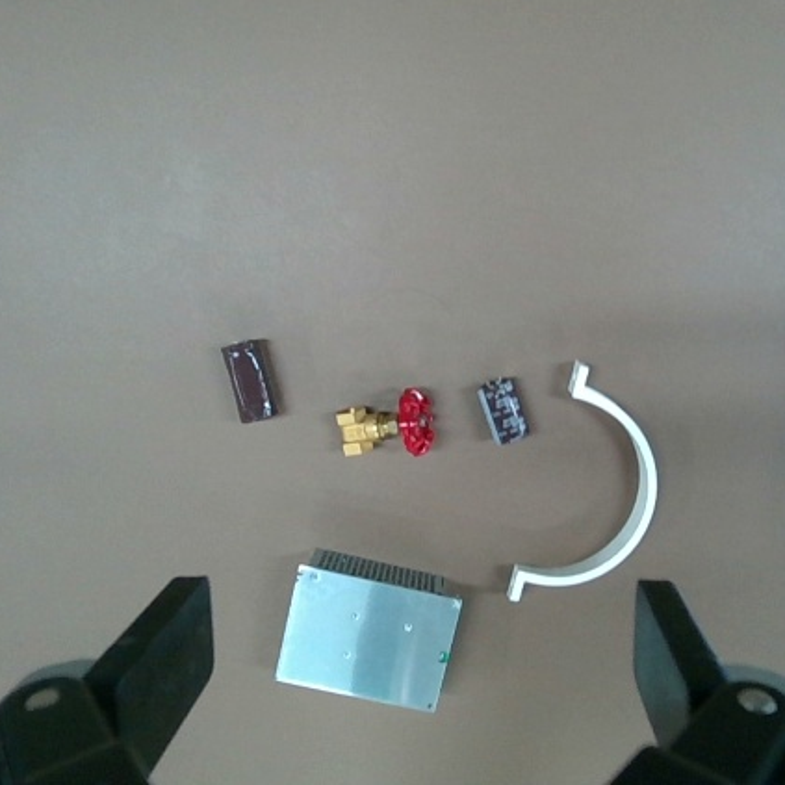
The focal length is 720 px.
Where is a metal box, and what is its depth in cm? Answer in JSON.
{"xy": [370, 628], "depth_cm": 56.0}
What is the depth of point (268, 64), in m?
0.550
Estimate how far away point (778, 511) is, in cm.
60.1
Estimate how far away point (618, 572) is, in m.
0.602
